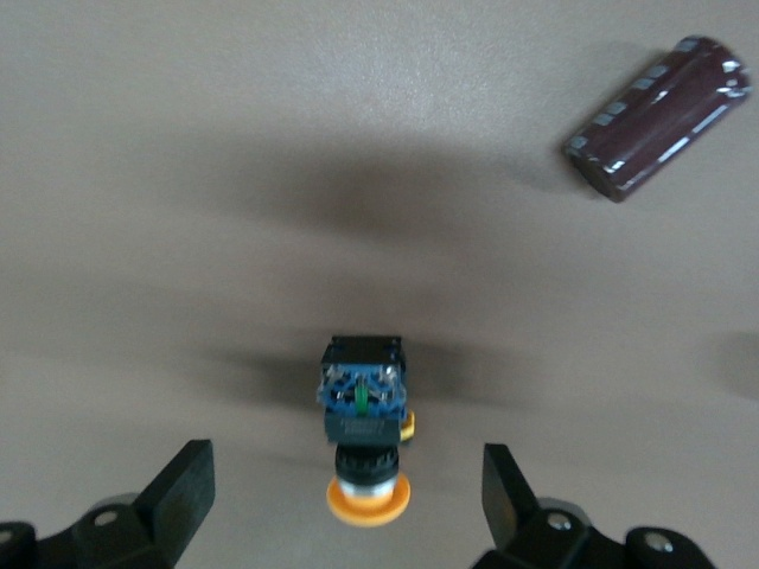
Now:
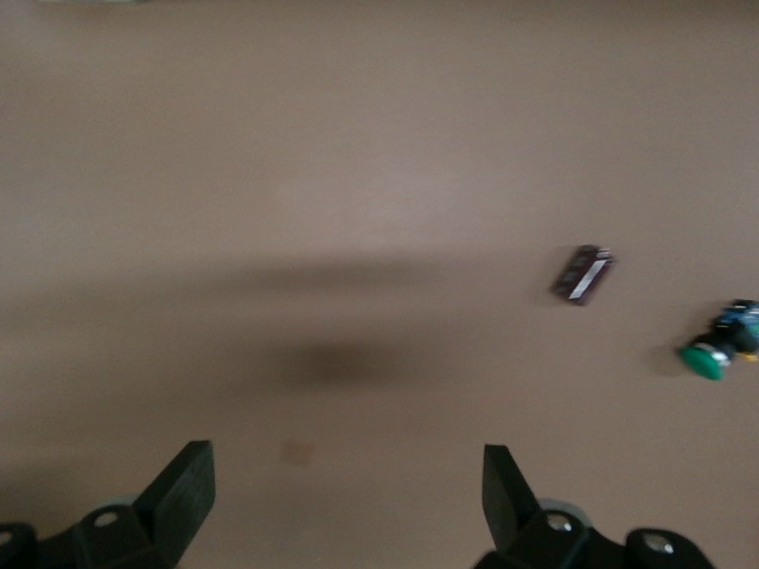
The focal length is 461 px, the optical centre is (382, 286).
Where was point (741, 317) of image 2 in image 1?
out of view
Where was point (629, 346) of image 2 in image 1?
[687, 320]
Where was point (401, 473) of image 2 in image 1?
[172, 447]
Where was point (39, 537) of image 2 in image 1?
on the gripper
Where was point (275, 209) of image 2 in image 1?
out of view
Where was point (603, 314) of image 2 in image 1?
[657, 237]
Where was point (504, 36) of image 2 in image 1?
out of view
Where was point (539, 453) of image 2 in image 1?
[439, 474]
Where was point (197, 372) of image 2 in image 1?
out of view
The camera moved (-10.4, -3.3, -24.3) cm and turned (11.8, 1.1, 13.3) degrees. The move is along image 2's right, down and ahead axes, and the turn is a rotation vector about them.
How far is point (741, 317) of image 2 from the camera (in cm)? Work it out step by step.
In image 1: out of view, so can't triangulate
Depth by eye ≈ 41.5 cm
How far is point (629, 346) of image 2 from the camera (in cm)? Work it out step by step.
In image 1: (687, 320)
Lens distortion: small
With the camera's turn undone = (687, 320) rotated by (-11.8, -1.1, -13.3) degrees = (691, 344)
Disparity in x = 691 - 629 = 62 px
Pixels from centre = 691 - 382 = 309 px
Depth = (focal length × move right - pixels from centre × move ahead) / disparity = (461 × (-10.4) - 309 × (-24.3)) / 62 = (-4794.4 - (-7508.7)) / 62 = 2714.3 / 62 = 43.8 cm
